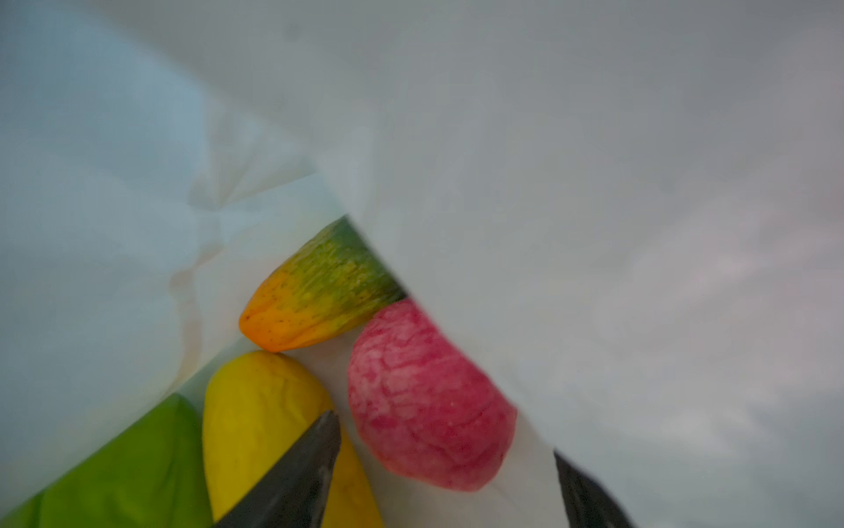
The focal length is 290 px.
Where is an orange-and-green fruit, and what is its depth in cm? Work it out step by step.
Pixel: (319, 293)
Edge pixels: (259, 346), (374, 254)
Span in pixels = √((374 - 259)² + (346 - 254)²) = 147 px
True span ≈ 6.8 cm
Depth = focal length × true span / span in pixels = 290 × 6.8 / 147 = 13.4 cm
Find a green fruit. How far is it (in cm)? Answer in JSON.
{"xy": [128, 466], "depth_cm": 11.5}
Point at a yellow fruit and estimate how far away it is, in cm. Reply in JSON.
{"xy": [256, 412], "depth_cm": 12.2}
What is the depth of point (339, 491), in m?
0.111
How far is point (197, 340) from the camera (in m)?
0.164
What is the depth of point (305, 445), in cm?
7.4
